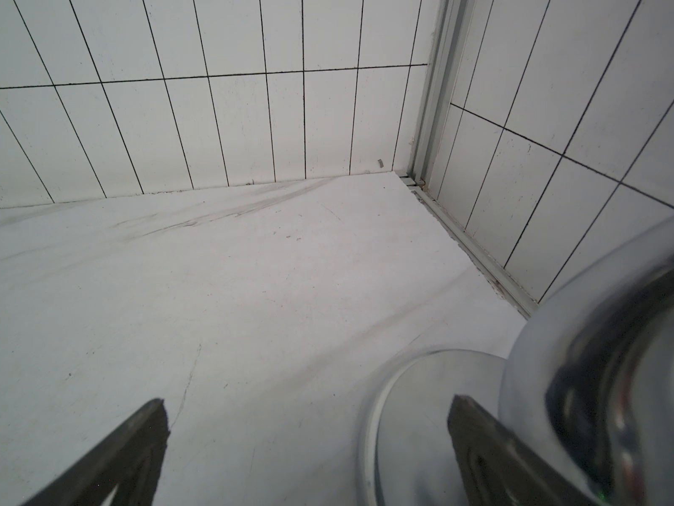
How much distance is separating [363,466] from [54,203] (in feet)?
1.754

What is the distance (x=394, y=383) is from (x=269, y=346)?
0.323 feet

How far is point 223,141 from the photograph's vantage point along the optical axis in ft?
1.332

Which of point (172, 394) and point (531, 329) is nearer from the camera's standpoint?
point (531, 329)

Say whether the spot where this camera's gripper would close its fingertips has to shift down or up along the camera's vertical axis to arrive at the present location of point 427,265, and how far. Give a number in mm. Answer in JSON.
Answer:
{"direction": "up", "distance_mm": 38}

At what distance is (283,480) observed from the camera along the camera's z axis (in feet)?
0.526

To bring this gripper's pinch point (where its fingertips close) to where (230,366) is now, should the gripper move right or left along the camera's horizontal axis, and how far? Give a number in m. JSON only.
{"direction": "left", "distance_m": 0.073}

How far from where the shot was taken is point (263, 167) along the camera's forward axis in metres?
0.441

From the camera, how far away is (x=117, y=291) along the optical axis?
257mm

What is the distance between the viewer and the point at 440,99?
1.428ft

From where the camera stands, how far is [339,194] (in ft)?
1.383

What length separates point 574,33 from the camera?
271 millimetres

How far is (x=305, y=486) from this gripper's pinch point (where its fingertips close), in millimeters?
98

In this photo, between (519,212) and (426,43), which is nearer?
(519,212)

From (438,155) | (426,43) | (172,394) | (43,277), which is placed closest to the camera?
(172,394)

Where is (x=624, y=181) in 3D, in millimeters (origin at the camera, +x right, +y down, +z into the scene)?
(225, -53, 250)

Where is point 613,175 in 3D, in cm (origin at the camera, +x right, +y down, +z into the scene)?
(22.3, -5.9, 25.6)

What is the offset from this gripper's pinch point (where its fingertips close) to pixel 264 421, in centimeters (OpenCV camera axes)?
(-3.9, 5.3, 8.7)

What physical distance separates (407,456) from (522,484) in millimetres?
107

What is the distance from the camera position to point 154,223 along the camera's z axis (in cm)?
34.6

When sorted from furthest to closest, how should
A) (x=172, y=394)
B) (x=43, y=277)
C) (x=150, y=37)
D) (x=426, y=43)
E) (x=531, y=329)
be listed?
(x=426, y=43)
(x=150, y=37)
(x=43, y=277)
(x=172, y=394)
(x=531, y=329)

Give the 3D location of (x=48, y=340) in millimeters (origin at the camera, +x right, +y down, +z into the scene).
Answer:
(-241, 68, 211)

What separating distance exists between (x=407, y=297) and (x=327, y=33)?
12.98 inches

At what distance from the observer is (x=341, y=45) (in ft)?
1.252

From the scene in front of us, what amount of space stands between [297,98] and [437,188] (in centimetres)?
25.8

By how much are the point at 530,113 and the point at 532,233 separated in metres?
0.116

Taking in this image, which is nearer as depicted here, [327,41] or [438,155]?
[327,41]
